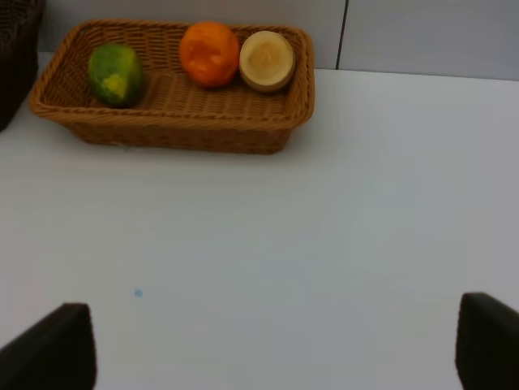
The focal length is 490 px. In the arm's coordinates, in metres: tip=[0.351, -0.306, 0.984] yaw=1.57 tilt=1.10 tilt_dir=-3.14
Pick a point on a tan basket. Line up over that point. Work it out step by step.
Tan basket: pixel (174, 131)
Going straight down, the gripper lands: below the picture
Offset right in the picture ≈ -0.094 m
Offset up in the picture ≈ 0.329 m
Picture right, in the arm's axes = (cos(yaw), sin(yaw)) = (cos(1.57), sin(1.57)) = (0.001, 1.000)
Picture up, in the arm's axes = (-sin(yaw), cos(yaw)) = (-1.000, 0.001)
Move = offset right × picture right + offset up × picture up = -0.094 × (0.001, 1.000) + 0.329 × (-1.000, 0.001) = (-0.329, -0.094) m
New position = tip + move = (0.351, -0.306) + (-0.329, -0.094) = (0.022, -0.400) m
Length of the move = √((-0.329)² + (-0.094)²) = 0.342 m
Lined up already (within 0.02 m)? 0.342 ≥ 0.02, so no
